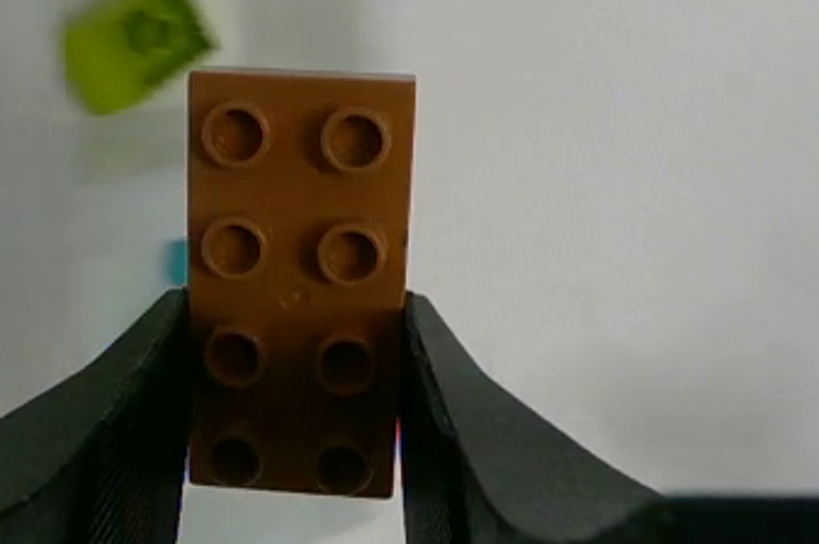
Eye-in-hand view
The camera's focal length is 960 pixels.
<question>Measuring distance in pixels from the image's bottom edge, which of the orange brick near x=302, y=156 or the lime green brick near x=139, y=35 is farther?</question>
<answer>the lime green brick</answer>
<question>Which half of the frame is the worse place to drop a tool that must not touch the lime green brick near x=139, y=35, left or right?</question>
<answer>left</answer>
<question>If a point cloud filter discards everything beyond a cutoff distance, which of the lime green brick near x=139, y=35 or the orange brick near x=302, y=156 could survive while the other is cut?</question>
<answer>the orange brick</answer>
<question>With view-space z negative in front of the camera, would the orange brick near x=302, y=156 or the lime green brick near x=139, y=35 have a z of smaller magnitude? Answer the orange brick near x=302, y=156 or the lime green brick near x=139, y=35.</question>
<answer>the orange brick</answer>
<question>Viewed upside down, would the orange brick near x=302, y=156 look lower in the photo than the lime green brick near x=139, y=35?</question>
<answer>no</answer>
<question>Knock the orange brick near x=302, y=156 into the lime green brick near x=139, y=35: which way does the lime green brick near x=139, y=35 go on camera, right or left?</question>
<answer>left</answer>
